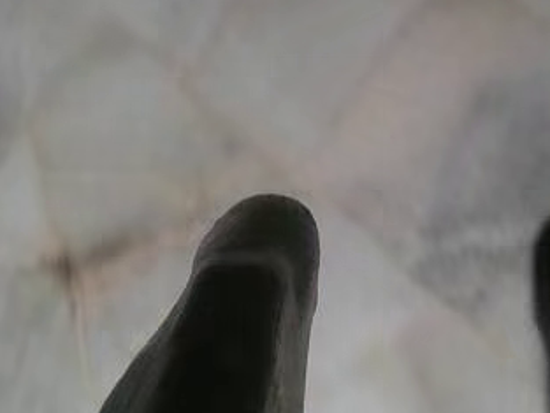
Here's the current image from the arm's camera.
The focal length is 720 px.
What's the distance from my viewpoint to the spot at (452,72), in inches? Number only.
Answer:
25.2
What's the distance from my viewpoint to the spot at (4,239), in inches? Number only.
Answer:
31.9
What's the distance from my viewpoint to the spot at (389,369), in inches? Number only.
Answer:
26.6
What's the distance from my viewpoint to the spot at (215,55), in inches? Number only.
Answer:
28.2
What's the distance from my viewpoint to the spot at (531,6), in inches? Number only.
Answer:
24.1
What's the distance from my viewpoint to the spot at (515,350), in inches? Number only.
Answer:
25.1
